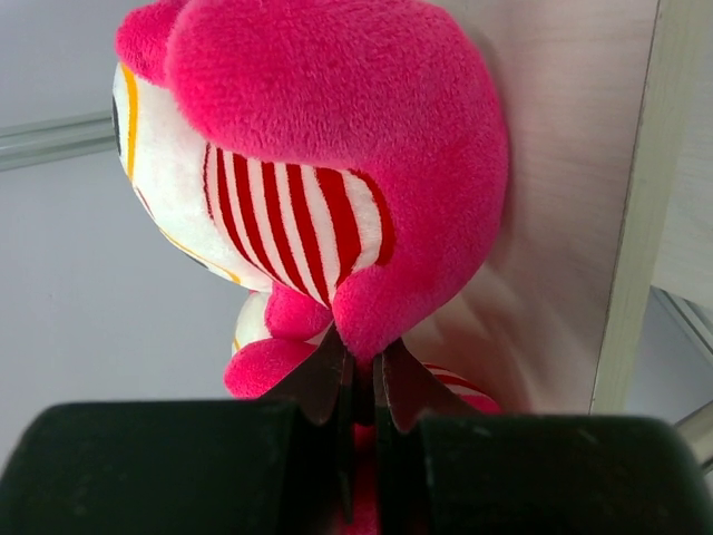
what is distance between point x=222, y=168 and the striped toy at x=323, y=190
My estimate is 3.9 cm.
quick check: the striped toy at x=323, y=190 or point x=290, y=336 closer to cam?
The striped toy at x=323, y=190, by the look of it.
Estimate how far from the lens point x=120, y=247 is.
It's roughly 44.4 cm from the lens.
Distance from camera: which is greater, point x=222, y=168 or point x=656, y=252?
It's point x=222, y=168.
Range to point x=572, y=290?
Around 11.7 cm.
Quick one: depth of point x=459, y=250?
Somewhere near 11.1 cm.
